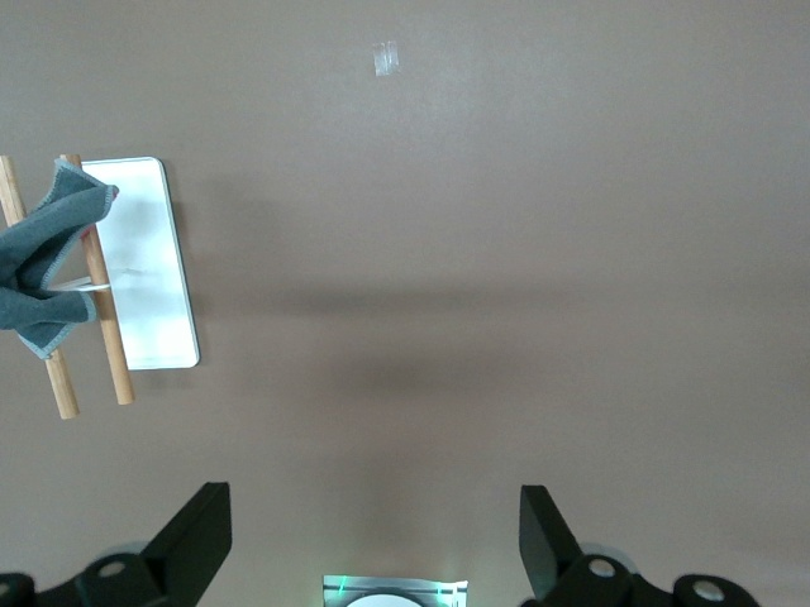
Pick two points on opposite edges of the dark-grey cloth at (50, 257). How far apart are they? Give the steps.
Actual size: about 17.2 cm
Edge pixels: (34, 352), (67, 162)
Size in pixels = sqrt((67 - 34)^2 + (352 - 162)^2) = 193 px
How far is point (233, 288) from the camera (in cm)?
55.9
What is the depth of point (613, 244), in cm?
52.3
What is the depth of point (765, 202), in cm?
50.3
